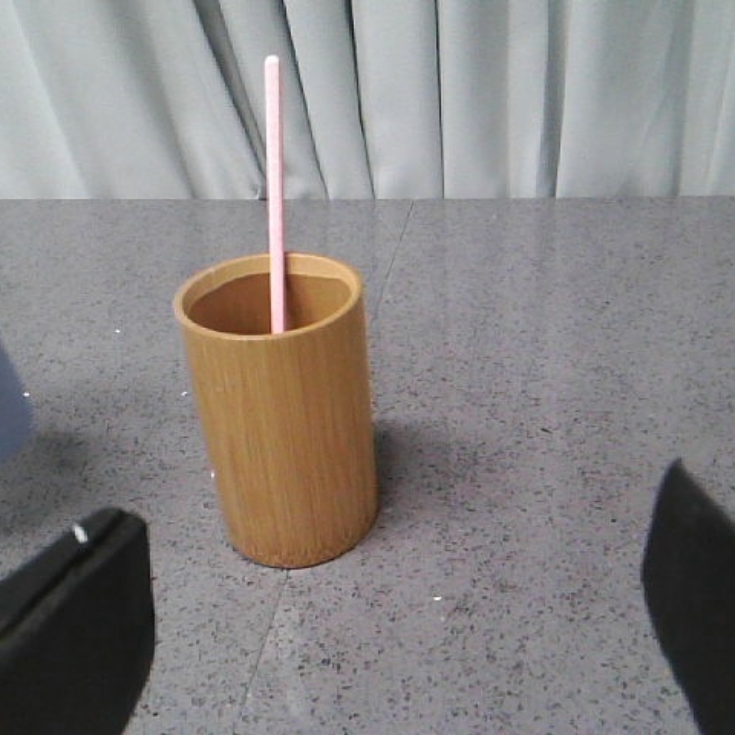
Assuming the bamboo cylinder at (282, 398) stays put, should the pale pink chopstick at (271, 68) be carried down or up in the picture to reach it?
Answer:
Down
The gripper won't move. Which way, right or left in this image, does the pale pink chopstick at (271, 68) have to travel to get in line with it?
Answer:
Right
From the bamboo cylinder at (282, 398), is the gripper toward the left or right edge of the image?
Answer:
Right
